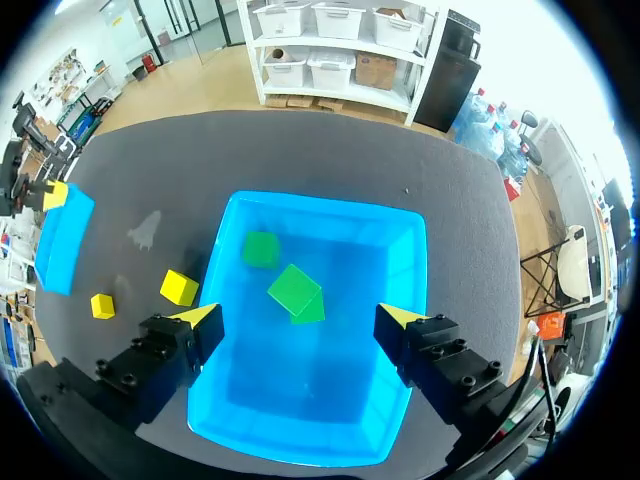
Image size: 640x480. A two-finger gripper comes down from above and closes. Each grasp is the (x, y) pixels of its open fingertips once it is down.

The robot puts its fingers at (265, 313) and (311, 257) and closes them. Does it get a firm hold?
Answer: Yes

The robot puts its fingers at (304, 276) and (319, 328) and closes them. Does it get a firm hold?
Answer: No

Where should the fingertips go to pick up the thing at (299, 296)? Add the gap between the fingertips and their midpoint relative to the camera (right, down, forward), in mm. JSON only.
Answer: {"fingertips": [[275, 273], [321, 312]], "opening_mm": 52, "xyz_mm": [-8, 51, 176]}

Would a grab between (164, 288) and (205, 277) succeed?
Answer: Yes

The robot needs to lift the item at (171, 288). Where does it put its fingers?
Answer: [[182, 318], [190, 261]]

